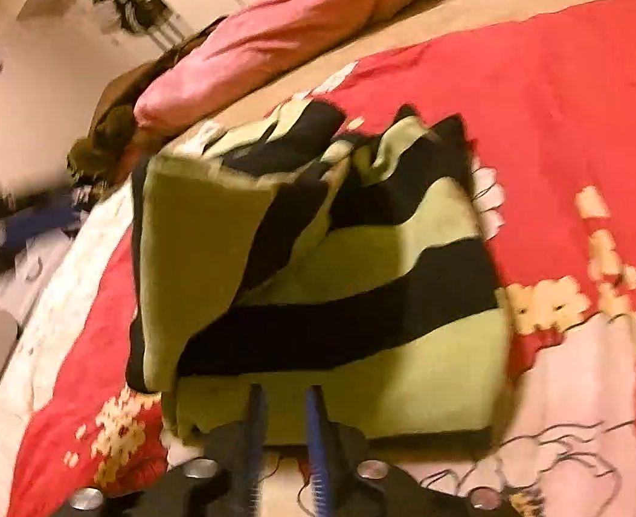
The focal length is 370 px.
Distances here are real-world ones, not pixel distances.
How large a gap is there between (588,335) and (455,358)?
0.062m

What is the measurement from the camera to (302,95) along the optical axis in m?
0.482

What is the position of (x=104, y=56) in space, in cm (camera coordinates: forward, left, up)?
(264.1, 187.7, 195.4)

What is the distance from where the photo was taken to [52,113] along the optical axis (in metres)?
2.021

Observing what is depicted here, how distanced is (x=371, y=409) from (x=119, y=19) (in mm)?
3665

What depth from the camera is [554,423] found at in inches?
4.18

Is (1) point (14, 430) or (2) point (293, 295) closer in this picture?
(2) point (293, 295)

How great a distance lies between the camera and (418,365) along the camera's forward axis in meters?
0.136

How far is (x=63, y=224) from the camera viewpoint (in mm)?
186

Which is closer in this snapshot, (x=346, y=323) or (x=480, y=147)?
(x=346, y=323)

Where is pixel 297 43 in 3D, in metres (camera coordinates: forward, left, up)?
(0.679, 0.032, 0.450)

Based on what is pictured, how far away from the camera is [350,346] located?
15.6cm

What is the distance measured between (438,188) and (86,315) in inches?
20.24

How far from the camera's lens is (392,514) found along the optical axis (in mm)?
58

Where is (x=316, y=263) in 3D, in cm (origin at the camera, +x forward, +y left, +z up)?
(18.6, 0.1, -0.2)

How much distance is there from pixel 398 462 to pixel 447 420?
2.9 cm

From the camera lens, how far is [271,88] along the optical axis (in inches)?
28.07

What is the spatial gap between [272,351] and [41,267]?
1.809m

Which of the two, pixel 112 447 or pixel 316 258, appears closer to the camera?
pixel 316 258

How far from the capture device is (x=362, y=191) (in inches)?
8.39

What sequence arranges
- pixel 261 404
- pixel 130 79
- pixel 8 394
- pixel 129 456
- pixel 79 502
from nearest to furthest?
pixel 79 502 → pixel 261 404 → pixel 129 456 → pixel 8 394 → pixel 130 79

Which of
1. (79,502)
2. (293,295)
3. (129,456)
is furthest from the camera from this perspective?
(129,456)

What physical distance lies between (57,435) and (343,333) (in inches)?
13.64
